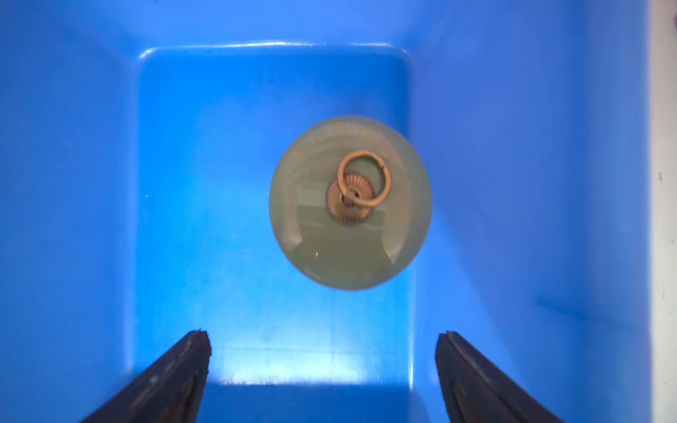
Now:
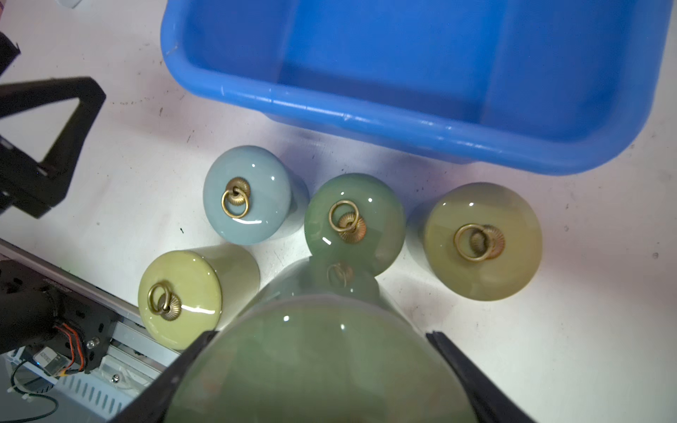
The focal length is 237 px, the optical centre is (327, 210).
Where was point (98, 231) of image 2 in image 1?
out of view
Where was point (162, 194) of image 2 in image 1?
out of view
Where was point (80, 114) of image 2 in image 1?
moved
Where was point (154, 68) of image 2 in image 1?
out of view
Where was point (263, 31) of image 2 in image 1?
[75, 370]
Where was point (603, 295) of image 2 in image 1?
out of view
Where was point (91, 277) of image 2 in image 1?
out of view
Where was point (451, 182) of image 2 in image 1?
out of view
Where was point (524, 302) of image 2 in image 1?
out of view
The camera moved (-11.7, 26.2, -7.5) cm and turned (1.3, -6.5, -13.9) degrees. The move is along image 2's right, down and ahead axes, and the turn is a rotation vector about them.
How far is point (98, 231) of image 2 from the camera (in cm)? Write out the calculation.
In image 1: out of view, so can't triangulate
Depth ≈ 32.8 cm
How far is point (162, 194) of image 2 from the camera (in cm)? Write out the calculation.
In image 1: out of view, so can't triangulate
Depth ≈ 31.7 cm
